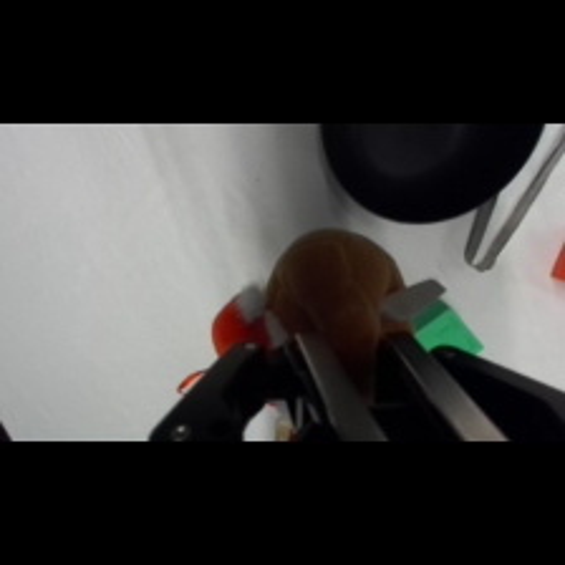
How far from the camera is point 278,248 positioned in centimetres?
34.1

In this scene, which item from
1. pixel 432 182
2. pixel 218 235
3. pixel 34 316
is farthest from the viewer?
pixel 34 316

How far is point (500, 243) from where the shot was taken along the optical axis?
0.314 metres

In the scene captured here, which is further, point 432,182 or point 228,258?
point 228,258

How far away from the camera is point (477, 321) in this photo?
349 millimetres

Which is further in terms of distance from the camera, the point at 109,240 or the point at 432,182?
the point at 109,240

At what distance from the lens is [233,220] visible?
1.103ft

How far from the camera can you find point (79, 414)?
16.53 inches

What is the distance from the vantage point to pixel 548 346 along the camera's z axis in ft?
1.152

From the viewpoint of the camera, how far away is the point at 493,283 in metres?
0.337

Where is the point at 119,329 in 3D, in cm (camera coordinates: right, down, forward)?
(-20.4, 5.4, 38.1)

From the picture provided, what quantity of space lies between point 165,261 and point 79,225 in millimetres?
104

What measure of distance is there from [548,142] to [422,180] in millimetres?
122

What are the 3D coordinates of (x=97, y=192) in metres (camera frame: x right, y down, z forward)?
(-0.206, -0.104, 0.337)

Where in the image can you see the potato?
(331,293)

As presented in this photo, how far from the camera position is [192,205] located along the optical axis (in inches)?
13.16

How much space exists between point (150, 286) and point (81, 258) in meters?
0.085

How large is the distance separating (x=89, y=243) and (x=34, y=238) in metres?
0.067
